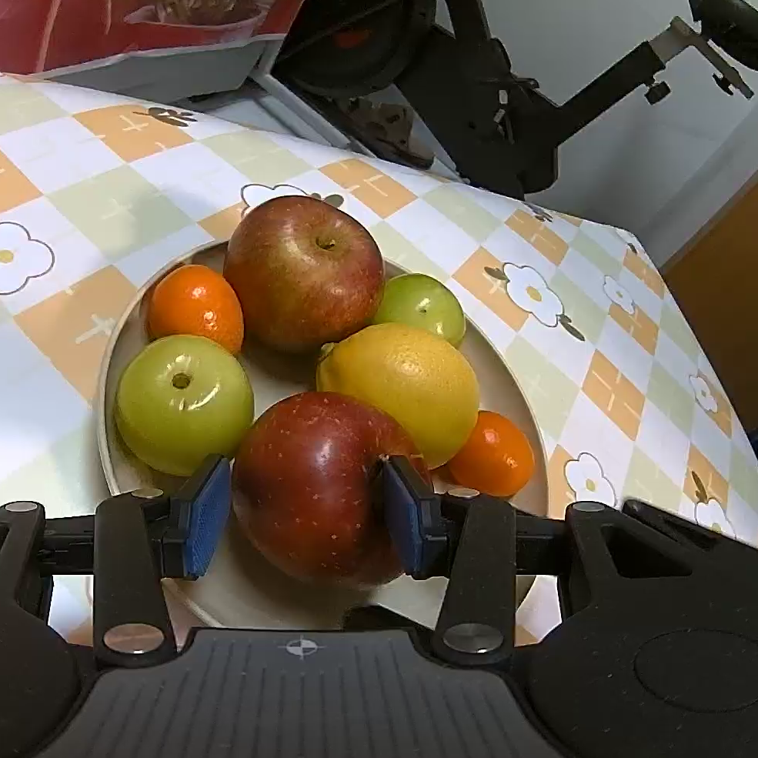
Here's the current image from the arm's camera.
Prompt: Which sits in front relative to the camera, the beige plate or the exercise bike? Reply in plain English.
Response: The beige plate is the nearer one.

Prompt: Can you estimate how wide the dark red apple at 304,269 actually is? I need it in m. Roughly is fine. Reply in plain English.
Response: 0.06 meters wide.

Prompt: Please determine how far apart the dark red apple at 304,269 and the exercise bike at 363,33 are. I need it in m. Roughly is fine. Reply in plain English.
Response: Best guess: 1.14 meters.

